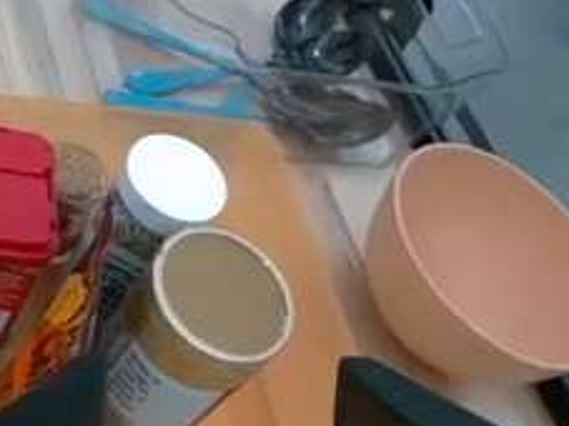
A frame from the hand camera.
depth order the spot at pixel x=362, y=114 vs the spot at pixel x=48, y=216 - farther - the spot at pixel x=362, y=114
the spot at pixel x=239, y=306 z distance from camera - 31 centimetres
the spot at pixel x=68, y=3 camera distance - 54 centimetres
